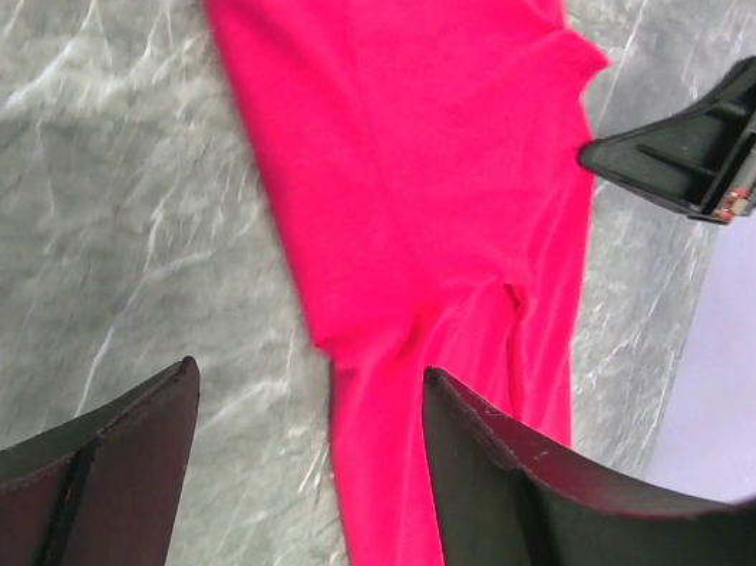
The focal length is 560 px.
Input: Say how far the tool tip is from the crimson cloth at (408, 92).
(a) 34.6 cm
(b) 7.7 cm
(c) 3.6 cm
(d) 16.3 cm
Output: d
